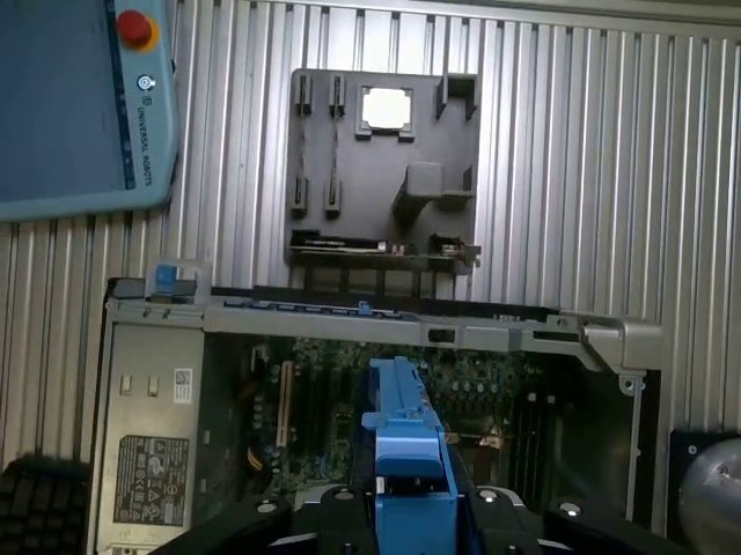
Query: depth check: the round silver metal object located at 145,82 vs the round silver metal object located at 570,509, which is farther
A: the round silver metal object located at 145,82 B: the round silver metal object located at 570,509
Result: A
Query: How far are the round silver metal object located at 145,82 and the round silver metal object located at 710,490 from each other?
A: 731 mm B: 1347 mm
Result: A
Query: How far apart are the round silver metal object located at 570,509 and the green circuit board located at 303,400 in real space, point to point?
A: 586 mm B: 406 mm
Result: B
